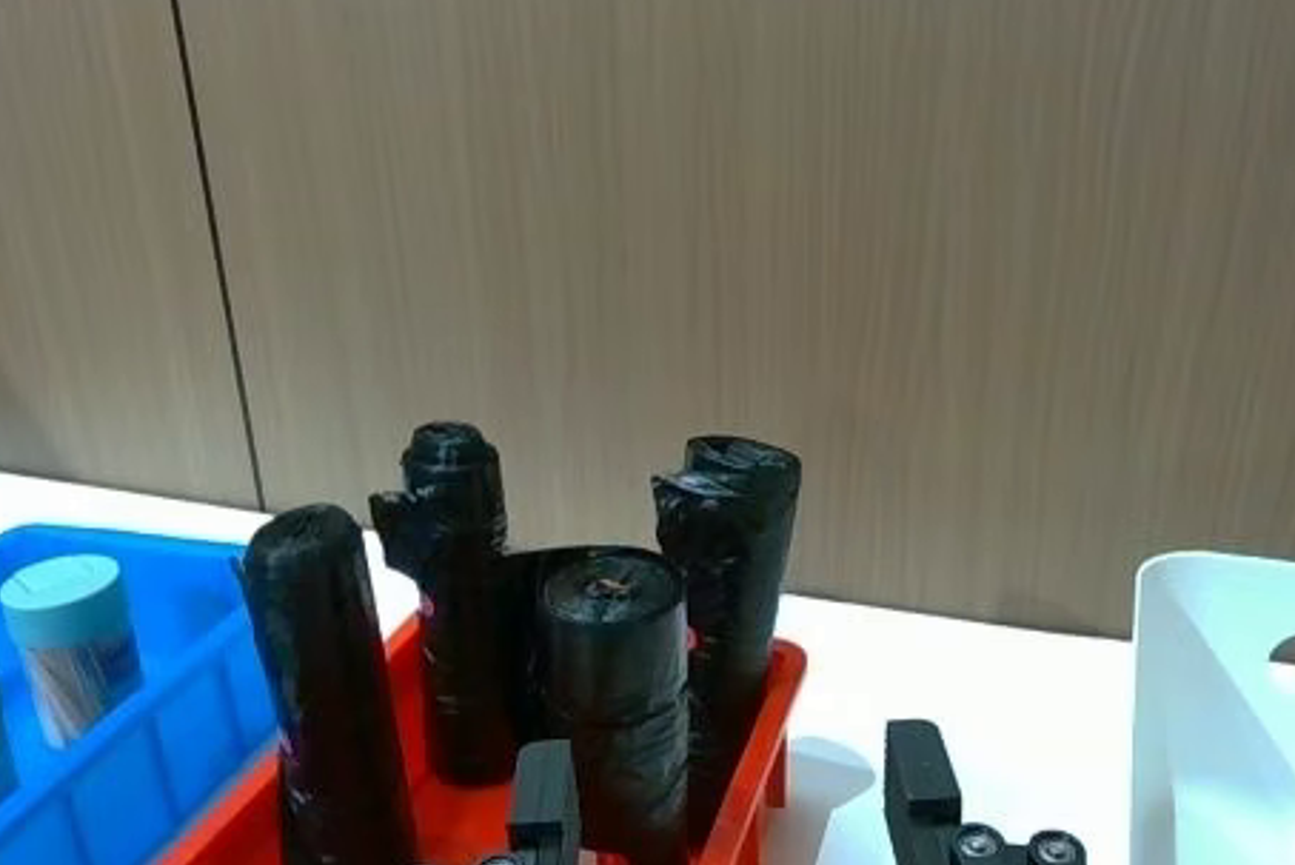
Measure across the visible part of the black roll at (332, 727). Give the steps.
Physical size ≈ 3.6 cm
Edges: (284, 734), (392, 719)
Size in pixels = √((392 − 284)² + (734 − 719)²) = 109 px
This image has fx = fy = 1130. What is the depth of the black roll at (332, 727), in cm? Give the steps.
Depth = focal length × physical size / size in pixels = 1130 × 3.6 / 109 = 37.3 cm
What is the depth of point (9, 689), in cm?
56.6
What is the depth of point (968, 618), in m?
0.630
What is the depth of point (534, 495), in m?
0.692
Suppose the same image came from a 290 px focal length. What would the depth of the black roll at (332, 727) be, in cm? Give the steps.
Depth = focal length × physical size / size in pixels = 290 × 3.6 / 109 = 9.6 cm
